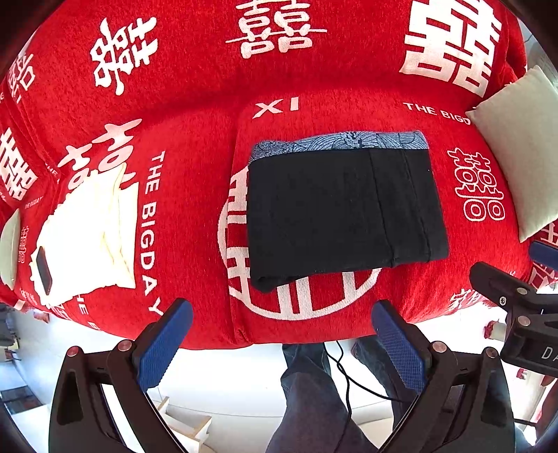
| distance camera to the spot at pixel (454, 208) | 27.9 cm |
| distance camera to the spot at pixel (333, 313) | 28.7 cm |
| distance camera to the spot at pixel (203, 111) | 39.5 cm |
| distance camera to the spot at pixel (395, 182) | 23.7 cm |
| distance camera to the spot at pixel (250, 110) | 39.1 cm |
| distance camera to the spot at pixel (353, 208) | 24.1 cm |
